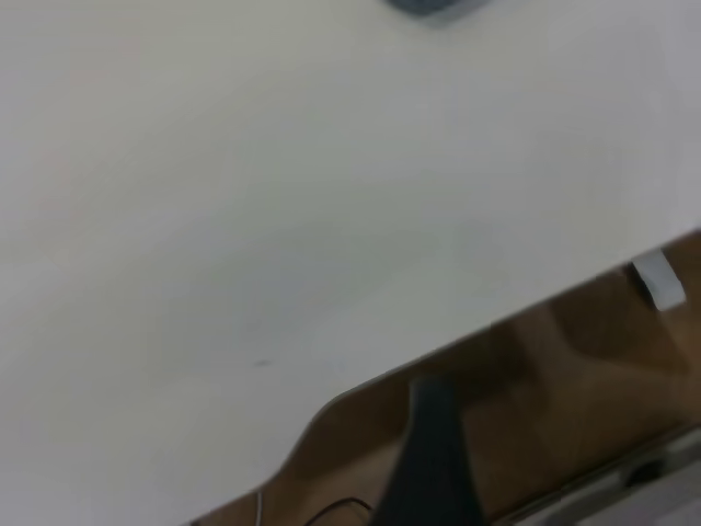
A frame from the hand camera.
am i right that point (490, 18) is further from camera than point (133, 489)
yep
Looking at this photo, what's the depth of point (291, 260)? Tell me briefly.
About 39.3 cm.
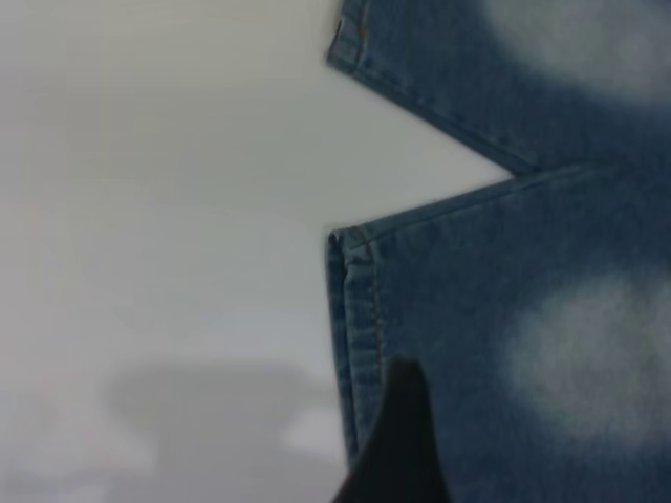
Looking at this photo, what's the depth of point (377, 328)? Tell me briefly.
About 29.7 cm.
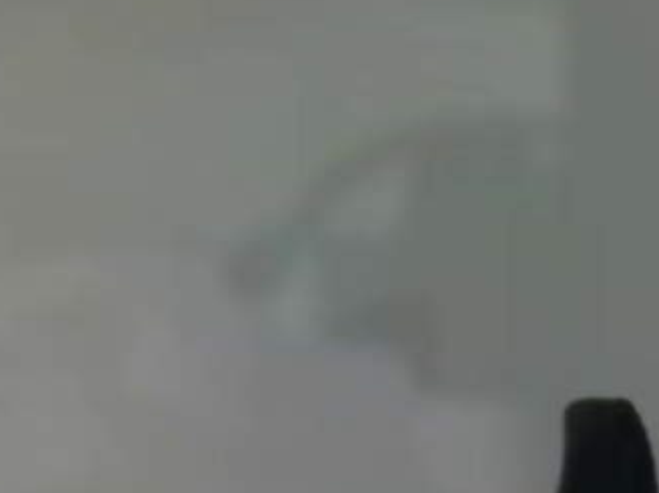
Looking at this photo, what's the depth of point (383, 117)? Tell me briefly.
About 28.8 cm.
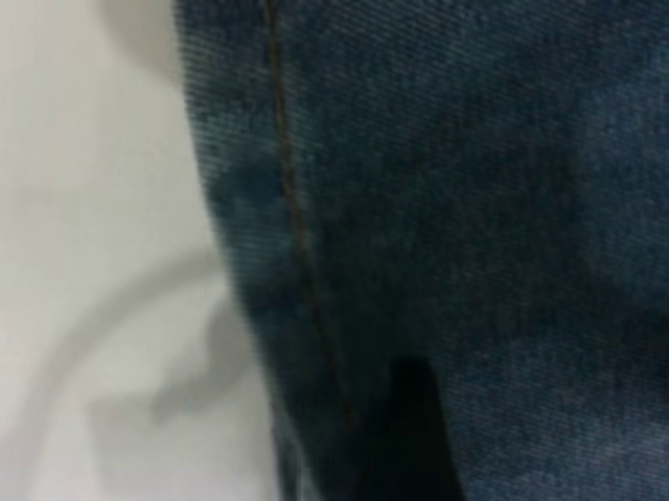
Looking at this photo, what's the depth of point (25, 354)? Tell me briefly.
About 12.9 cm.
